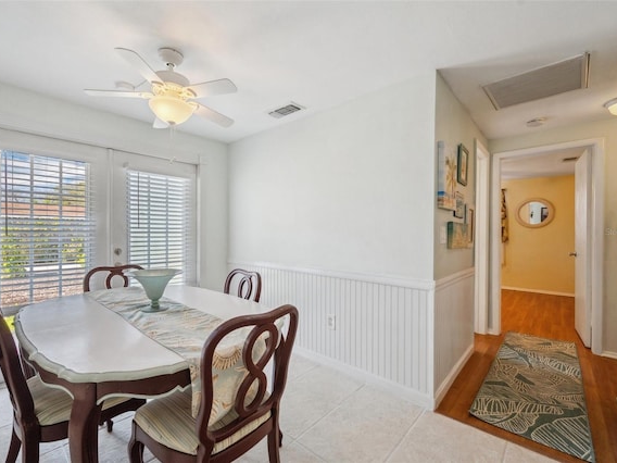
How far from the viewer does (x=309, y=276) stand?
2923 mm

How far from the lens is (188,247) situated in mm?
3488

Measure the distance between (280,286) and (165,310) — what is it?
1.56m

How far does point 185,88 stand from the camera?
1689 millimetres

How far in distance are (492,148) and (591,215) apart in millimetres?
1220

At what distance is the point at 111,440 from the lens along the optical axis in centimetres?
170

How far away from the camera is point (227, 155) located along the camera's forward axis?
384cm

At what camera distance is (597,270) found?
3.12 meters

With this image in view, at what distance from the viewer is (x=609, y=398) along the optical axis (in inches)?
91.6

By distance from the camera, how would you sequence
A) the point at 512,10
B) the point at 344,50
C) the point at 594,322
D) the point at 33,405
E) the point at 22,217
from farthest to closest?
the point at 594,322 > the point at 22,217 > the point at 344,50 > the point at 512,10 > the point at 33,405

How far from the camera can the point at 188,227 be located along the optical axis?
349 cm

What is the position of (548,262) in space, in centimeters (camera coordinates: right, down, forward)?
(474, 61, 605)

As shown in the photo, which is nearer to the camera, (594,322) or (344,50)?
(344,50)

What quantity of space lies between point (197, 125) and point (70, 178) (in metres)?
1.31

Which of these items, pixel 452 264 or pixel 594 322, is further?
pixel 594 322

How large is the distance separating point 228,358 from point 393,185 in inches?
70.0

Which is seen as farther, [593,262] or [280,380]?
[593,262]

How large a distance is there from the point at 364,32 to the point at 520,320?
4455 millimetres

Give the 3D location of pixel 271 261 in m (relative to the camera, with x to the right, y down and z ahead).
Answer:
(-0.43, 0.34, 3.31)

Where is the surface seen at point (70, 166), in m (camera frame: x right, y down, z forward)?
(-2.15, -0.58, 2.55)

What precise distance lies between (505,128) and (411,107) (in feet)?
5.76

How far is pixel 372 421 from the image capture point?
1.98 metres

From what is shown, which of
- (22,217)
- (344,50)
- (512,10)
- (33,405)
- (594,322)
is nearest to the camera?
(33,405)
